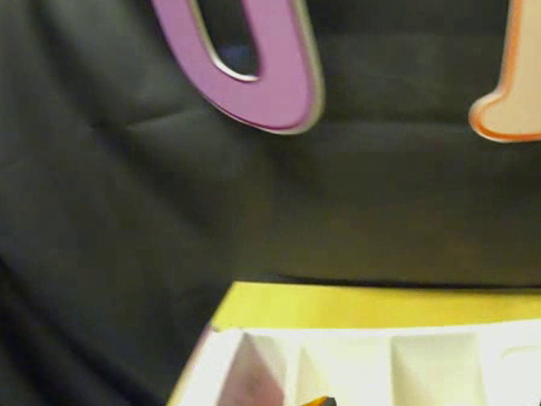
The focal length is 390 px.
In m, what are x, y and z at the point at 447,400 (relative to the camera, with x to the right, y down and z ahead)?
(0.173, 0.246, 0.336)

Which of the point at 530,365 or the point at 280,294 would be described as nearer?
the point at 530,365

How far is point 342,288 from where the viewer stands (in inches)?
24.10

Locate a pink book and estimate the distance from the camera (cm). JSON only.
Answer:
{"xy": [251, 390], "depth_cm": 33.0}

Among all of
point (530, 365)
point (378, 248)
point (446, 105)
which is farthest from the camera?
point (378, 248)

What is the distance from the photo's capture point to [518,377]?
233 millimetres

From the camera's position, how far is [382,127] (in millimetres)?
375

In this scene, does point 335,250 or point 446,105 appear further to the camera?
point 335,250

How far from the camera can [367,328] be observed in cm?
53.0

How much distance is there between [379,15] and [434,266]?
373 mm

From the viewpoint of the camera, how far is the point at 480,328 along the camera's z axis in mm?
283

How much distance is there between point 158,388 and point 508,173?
73.0cm

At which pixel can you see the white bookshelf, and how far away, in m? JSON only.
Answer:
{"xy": [444, 372], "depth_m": 0.316}

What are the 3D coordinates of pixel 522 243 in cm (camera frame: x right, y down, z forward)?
(31.1, 5.5, 40.5)

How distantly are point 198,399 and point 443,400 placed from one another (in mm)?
261

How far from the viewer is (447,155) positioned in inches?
14.39

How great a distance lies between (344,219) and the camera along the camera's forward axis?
1.583 feet

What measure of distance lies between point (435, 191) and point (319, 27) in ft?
0.786

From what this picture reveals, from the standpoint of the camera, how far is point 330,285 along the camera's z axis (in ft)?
2.037
